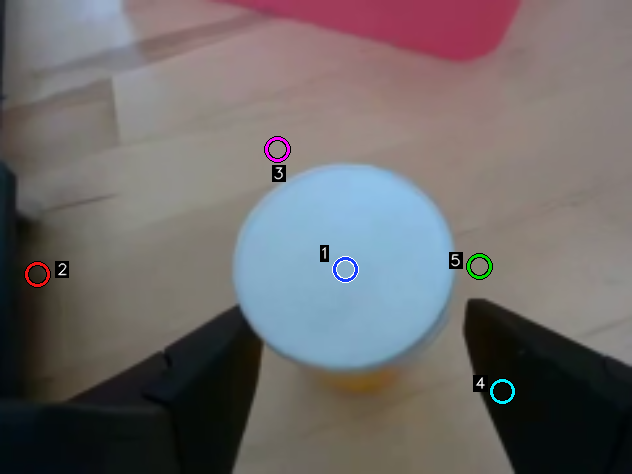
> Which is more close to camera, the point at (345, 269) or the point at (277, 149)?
Pretty sure it's the point at (345, 269).
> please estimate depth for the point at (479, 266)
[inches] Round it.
6 inches.
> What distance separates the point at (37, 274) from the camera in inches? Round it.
6 inches or so.
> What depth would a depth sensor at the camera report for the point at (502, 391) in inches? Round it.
Its depth is about 3 inches.
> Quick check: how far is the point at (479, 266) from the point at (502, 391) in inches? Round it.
About 3 inches.
